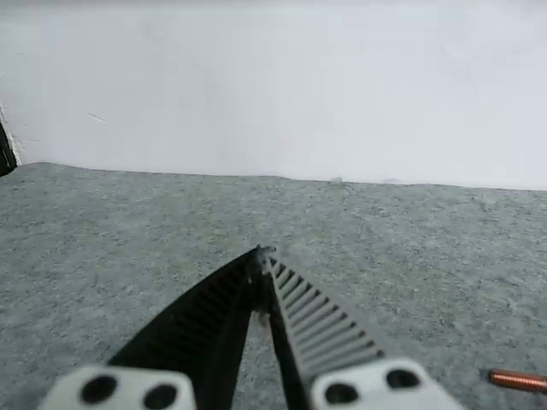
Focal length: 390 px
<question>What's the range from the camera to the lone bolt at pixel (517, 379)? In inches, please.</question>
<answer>Roughly 8.9 in.</answer>
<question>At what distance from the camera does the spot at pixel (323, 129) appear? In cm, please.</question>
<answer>The spot at pixel (323, 129) sits about 43.6 cm away.</answer>
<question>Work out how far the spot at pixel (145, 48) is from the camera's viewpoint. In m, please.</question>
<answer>That's 0.422 m.</answer>
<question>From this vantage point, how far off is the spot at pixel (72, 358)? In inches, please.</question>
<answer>Depth: 10.1 in.</answer>
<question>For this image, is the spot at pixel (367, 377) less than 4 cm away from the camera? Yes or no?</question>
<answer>no</answer>
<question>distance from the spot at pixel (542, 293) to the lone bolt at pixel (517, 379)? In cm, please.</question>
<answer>The distance is about 9.6 cm.</answer>
